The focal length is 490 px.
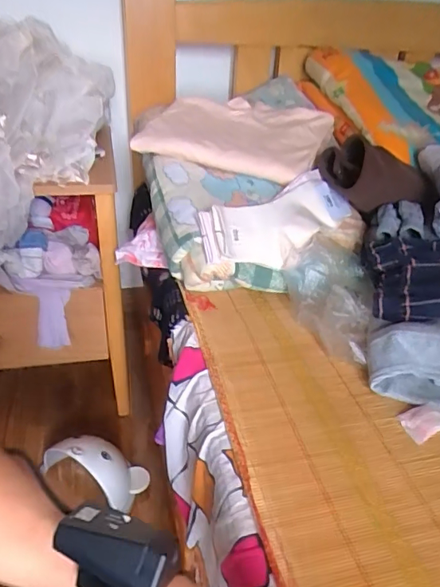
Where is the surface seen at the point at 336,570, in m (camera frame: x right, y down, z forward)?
(0.089, 0.212, 0.367)

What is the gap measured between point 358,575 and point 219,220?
429 mm

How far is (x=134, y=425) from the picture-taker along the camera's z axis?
1047 millimetres

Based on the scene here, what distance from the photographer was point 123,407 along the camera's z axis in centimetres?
102.5

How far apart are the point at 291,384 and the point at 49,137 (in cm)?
58.1

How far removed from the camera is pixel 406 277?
616 millimetres

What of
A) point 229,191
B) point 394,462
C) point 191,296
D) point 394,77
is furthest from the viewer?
point 394,77

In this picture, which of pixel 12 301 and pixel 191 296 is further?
pixel 12 301

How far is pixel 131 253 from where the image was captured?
77.1cm

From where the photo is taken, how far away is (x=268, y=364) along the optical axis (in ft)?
1.885

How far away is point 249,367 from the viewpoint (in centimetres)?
56.6

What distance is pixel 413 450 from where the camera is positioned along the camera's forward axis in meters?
0.474

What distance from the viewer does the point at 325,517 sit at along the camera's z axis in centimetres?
40.8

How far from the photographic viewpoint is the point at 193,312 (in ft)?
2.168

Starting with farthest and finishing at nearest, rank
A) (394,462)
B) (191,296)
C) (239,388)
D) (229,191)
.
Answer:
(229,191) > (191,296) > (239,388) > (394,462)

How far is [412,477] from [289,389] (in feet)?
0.495

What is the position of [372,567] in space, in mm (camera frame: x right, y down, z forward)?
(118, 212, 371)

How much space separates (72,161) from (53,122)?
10.9cm

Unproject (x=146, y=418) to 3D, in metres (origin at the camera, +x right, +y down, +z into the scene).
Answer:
(-0.160, 0.271, 1.057)

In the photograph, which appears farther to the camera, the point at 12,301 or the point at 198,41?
the point at 198,41

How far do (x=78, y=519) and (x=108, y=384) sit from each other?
2.816 ft

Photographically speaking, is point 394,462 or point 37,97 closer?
point 394,462

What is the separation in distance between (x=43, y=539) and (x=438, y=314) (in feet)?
1.560
